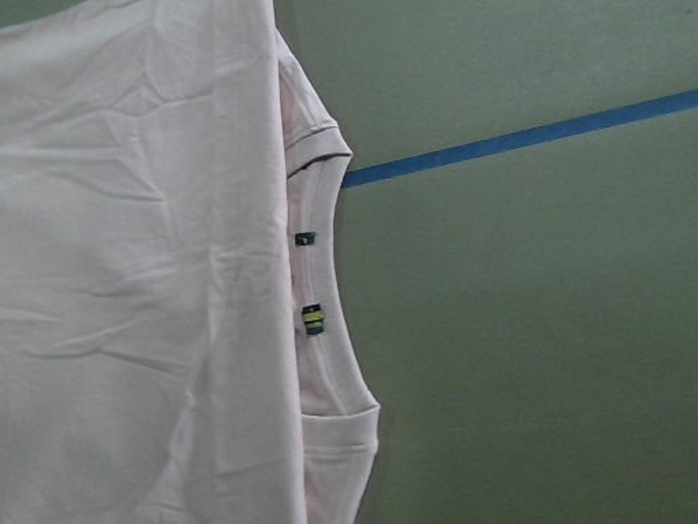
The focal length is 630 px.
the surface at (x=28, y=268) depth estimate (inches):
17.6
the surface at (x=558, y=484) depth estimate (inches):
12.7
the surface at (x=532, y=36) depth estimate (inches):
14.8
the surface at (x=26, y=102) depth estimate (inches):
19.0
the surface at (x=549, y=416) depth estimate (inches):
13.0
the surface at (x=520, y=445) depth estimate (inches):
13.0
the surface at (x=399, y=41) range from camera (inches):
15.8
